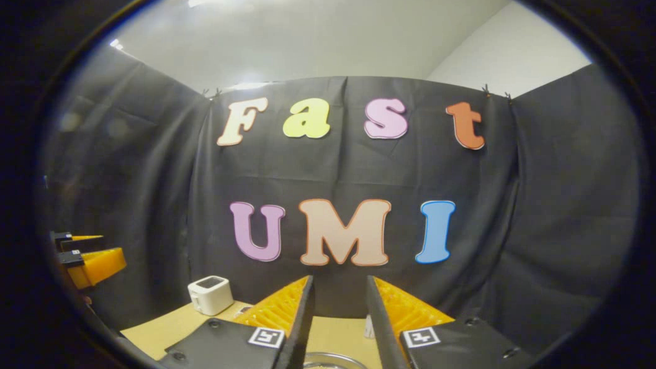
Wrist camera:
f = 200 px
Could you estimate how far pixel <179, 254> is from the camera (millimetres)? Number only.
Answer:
768
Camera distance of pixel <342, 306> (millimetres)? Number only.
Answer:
739
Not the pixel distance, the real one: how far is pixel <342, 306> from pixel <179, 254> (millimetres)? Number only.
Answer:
882
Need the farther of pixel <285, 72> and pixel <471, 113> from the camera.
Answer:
pixel <285, 72>
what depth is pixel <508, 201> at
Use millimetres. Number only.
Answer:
706
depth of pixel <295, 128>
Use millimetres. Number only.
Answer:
892
